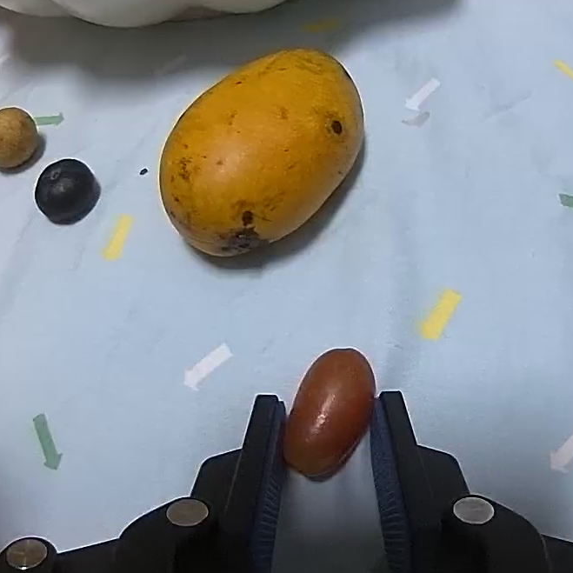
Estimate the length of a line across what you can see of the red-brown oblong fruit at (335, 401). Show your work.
Actual size ≈ 3.2 cm
Opposite edges: (308, 478), (354, 349)
Size in the image = √((354 − 308)² + (478 − 349)²) = 137 px
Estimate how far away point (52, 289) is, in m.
0.147
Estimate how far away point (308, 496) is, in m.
0.118
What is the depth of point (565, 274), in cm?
14.0
